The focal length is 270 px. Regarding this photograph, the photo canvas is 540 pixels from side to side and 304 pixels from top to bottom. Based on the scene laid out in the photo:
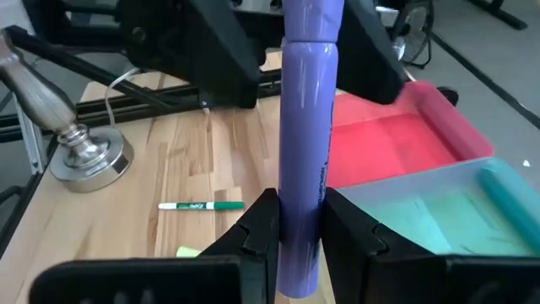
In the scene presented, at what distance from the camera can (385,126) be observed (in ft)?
1.69

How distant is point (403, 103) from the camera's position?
0.53m

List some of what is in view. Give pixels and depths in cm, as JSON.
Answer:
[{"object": "purple marker", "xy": [307, 134], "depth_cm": 8.2}]

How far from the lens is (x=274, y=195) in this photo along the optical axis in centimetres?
9.7

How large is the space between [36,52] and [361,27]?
18.76 inches

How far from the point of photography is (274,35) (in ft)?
0.48

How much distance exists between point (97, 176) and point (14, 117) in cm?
32.4

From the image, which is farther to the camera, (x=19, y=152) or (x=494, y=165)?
(x=19, y=152)

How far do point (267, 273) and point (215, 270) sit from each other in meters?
0.04

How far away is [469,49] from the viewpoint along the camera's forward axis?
2.28 meters

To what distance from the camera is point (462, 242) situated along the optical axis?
0.36m

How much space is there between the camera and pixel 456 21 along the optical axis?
259.9cm

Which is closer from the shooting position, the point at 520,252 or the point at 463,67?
the point at 520,252

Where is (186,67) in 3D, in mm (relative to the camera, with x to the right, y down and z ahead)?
(-37, -35, 113)

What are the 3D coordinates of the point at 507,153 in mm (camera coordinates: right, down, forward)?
(1326, 13, 1553)

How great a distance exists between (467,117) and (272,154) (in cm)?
180.1

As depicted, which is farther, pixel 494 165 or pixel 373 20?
pixel 494 165

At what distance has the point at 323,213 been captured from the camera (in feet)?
0.30
